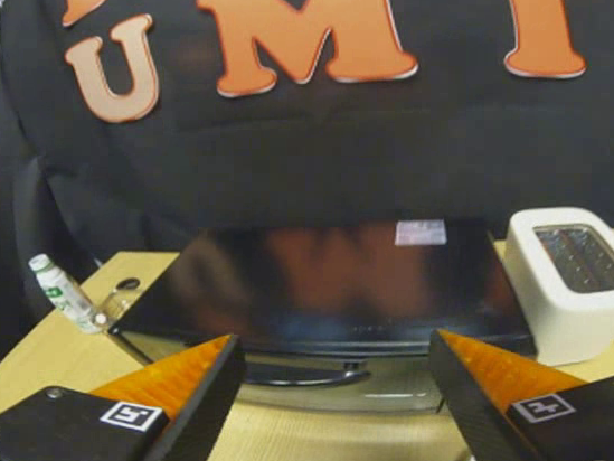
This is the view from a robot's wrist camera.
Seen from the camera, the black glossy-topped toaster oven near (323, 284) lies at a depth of 34.8 cm.
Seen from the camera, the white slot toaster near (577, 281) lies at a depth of 31.6 cm.
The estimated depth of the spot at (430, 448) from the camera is 30.9 cm.
